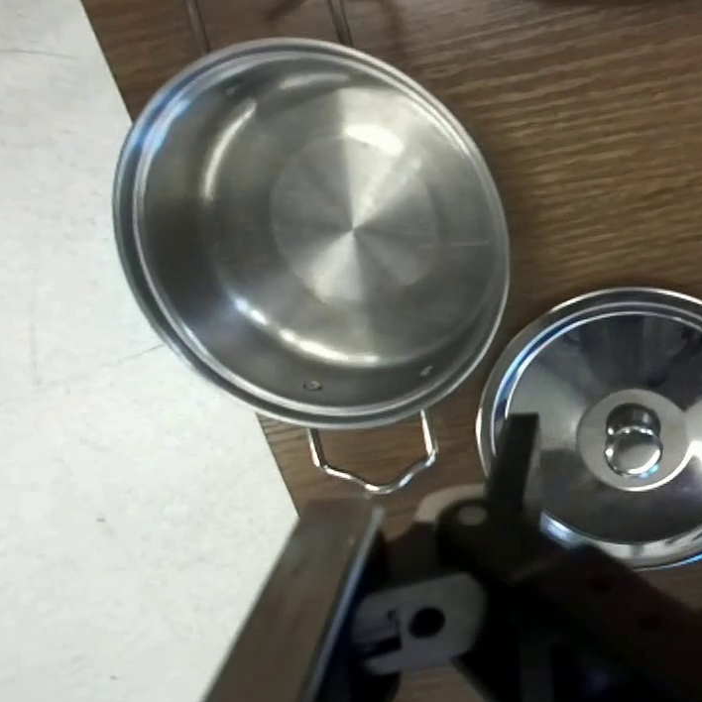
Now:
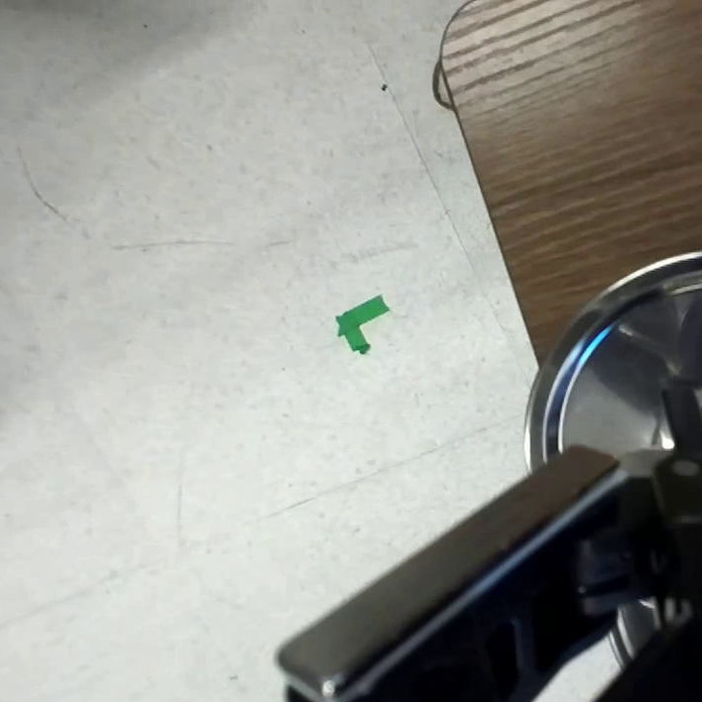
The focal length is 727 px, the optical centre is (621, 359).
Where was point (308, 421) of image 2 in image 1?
hidden
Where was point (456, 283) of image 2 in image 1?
hidden
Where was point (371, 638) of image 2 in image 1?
on the gripper
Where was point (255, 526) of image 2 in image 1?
[115, 368]
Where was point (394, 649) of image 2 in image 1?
on the gripper
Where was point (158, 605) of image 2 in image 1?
[17, 445]
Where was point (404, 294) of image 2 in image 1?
hidden
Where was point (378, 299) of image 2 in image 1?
hidden
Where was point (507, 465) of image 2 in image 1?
hidden
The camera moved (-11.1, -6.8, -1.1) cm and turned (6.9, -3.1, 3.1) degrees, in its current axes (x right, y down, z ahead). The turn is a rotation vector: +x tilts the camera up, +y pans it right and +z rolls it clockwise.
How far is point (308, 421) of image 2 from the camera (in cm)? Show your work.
In image 1: hidden, so can't triangulate
Estimated depth ≈ 98.2 cm
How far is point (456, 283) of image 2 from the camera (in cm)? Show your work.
In image 1: hidden, so can't triangulate
Estimated depth ≈ 93.1 cm
